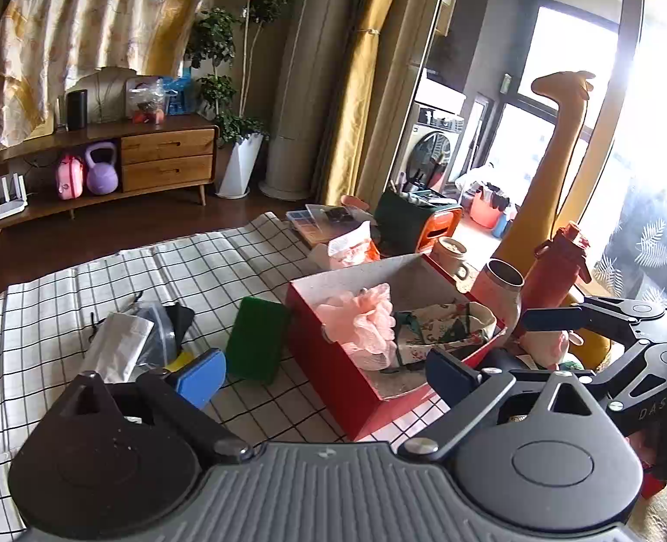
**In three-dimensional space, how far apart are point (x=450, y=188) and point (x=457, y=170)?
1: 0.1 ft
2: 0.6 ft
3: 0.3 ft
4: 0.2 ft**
2

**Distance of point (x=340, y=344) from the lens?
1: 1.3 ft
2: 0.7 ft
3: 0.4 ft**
1

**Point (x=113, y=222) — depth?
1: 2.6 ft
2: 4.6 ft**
2

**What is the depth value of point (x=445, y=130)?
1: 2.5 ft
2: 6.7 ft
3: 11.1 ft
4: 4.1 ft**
2

